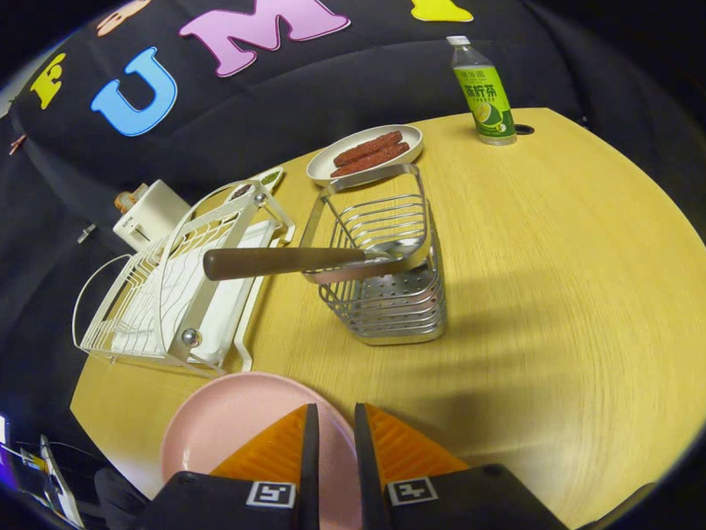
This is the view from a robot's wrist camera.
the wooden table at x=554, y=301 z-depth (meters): 0.17
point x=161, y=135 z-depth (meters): 0.59
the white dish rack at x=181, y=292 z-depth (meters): 0.40
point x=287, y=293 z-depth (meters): 0.30
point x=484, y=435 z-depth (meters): 0.13
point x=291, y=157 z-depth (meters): 0.68
